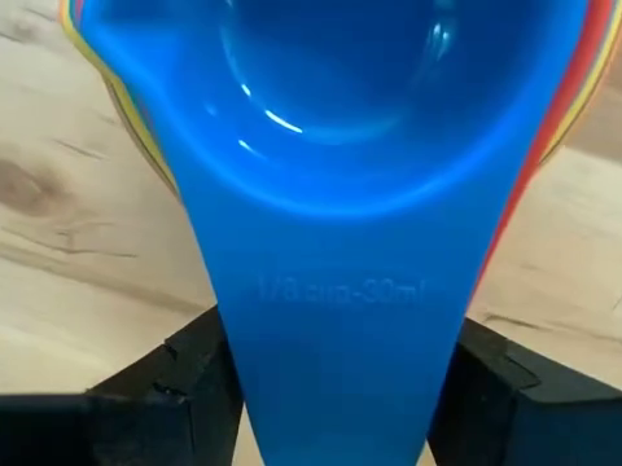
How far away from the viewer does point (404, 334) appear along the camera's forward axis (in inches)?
2.69

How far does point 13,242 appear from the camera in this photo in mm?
147

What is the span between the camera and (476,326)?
0.277 ft

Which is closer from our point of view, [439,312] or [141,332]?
[439,312]

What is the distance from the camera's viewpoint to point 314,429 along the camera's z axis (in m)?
0.081

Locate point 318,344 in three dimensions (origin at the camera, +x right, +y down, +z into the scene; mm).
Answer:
(1, 19, 70)

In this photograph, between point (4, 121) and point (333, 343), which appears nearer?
point (333, 343)

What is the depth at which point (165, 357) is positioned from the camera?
6.6 cm

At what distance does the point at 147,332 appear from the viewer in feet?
0.514

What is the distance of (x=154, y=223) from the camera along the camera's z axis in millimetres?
141

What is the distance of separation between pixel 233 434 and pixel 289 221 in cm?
5.0

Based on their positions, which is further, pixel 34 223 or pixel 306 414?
pixel 34 223

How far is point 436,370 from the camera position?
0.072 metres

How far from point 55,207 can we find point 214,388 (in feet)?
0.355

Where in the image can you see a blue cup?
(358, 117)

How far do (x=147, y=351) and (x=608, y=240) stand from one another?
6.43 inches

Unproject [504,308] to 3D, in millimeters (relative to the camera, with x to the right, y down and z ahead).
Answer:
(65, 25, 144)
